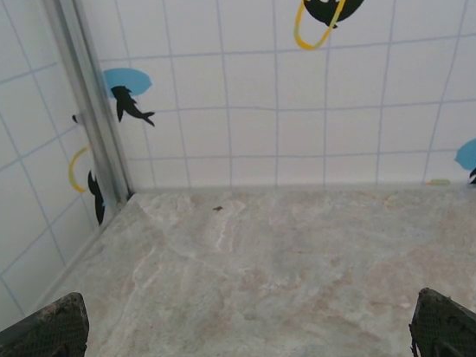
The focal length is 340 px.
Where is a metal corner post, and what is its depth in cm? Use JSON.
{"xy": [94, 103], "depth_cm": 49.1}
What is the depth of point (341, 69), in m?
0.452
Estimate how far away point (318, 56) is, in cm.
44.8
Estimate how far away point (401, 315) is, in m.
0.295
